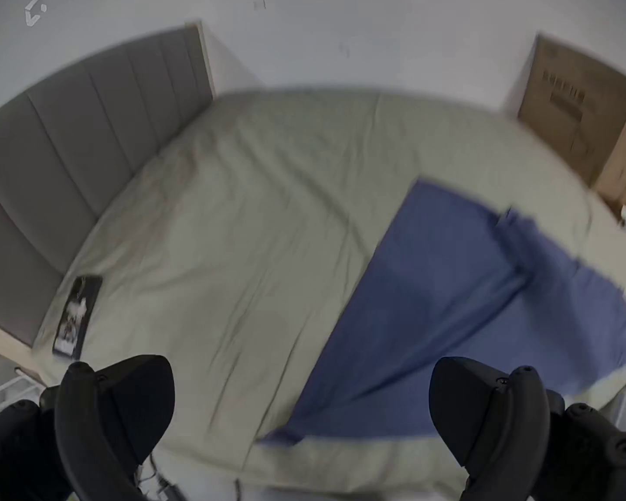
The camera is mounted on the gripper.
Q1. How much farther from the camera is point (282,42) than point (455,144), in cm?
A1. 19.9 centimetres

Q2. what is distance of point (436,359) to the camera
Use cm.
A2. 24.5 centimetres

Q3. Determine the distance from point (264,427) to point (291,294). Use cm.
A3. 16.1 centimetres

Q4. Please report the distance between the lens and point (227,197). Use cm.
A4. 43.0 centimetres

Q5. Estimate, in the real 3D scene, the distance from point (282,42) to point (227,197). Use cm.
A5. 81.6 centimetres

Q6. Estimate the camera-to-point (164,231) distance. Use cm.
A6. 38.6 centimetres

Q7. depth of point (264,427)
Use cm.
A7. 20.8 centimetres

